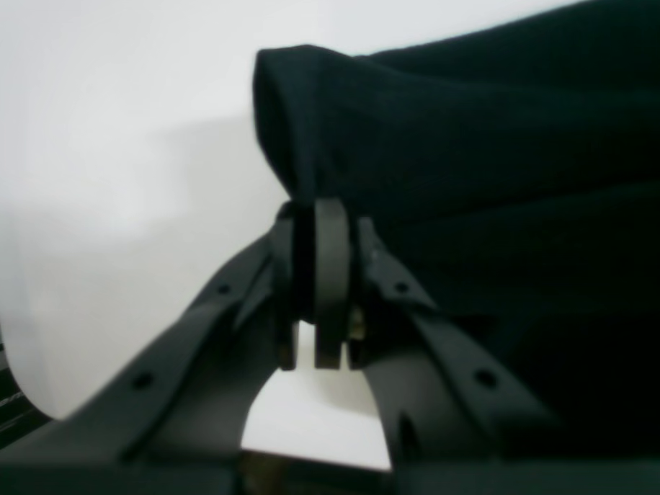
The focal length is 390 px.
Query: If I'm looking through this camera, how far away is pixel 550,43?
Result: ~14.0 centimeters
Query: What's the distance from my viewpoint to pixel 419,221?
Result: ~15.8 centimeters
Query: Looking at this photo, what's the depth of pixel 586,259?
Result: ~14.5 centimeters
Query: Tell which is farther away: pixel 122,41 or pixel 560,292.
Result: pixel 122,41
Query: What depth would a depth sensor at the camera report for pixel 333,413?
Result: ~19.6 centimeters
Query: How much distance separates the camera from pixel 472,242?
Result: ~15.4 centimeters
